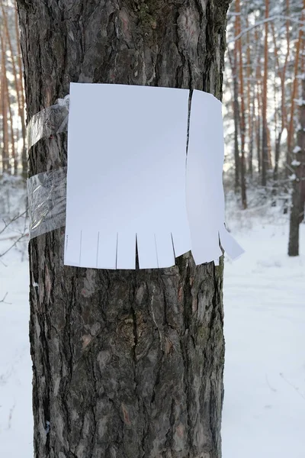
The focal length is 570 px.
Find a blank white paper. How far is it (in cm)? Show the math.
Position in the image: (126, 176)
Endpoints: (124, 268), (129, 86)
Size in pixels = sqrt((129 - 124)**2 + (268 - 86)**2) = 182 px
Physical size ~ 21.0 cm
Distance = focal length * physical size / size in pixels = 570 * 21.0 / 182 = 65.8 cm
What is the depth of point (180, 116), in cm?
66.8
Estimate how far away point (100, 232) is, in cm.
65.8
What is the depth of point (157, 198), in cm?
66.2
